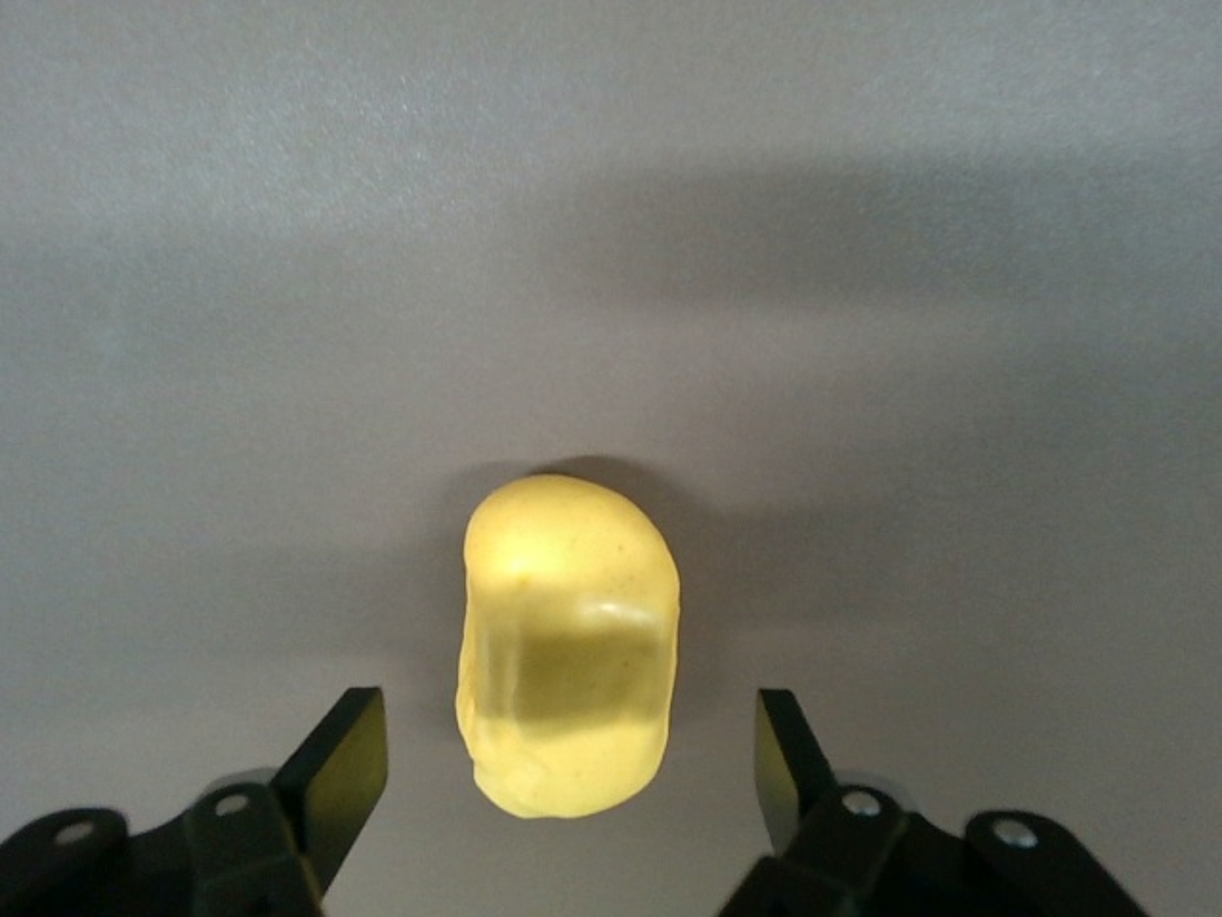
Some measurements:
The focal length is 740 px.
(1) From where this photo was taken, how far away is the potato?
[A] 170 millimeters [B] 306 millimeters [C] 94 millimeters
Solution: A
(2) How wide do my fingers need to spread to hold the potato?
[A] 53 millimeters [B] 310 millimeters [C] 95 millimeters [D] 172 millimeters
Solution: A
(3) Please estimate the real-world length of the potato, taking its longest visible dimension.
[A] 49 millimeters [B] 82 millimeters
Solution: B
